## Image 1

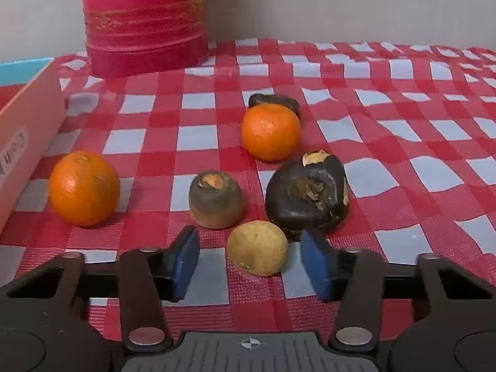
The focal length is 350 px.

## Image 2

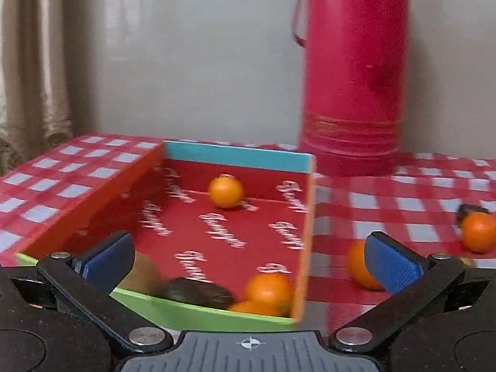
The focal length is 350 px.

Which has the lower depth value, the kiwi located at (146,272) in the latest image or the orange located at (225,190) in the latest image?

The kiwi is nearer.

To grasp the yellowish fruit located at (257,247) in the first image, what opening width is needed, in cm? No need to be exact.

It's about 3cm across.

